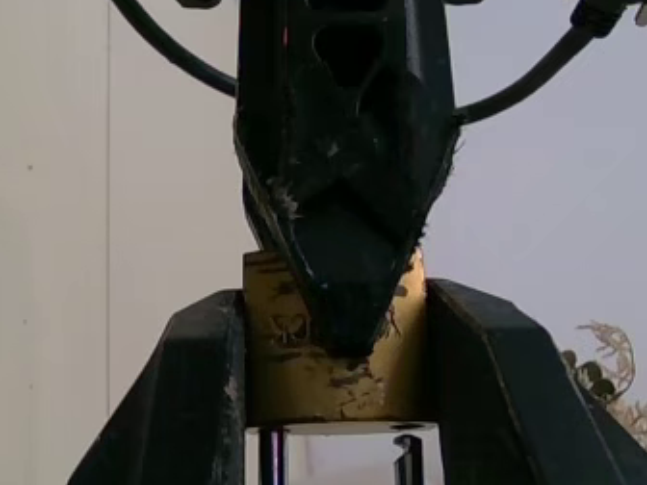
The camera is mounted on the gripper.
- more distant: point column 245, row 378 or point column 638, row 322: Point column 638, row 322.
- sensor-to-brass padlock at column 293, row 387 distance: 0.087 m.
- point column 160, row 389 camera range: 0.073 m.
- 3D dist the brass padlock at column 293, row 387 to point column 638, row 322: 0.680 m.
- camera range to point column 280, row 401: 0.088 m.
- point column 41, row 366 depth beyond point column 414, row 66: 0.206 m.
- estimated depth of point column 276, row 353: 0.089 m.
